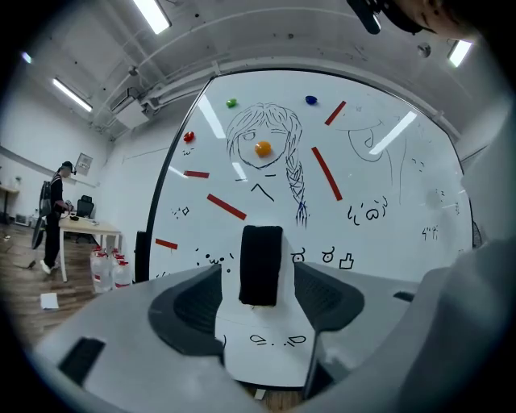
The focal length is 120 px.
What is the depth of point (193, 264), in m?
0.186
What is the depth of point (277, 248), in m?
0.151
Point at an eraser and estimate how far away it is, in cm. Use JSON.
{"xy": [261, 264], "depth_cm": 14.6}
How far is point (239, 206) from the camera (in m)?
0.196
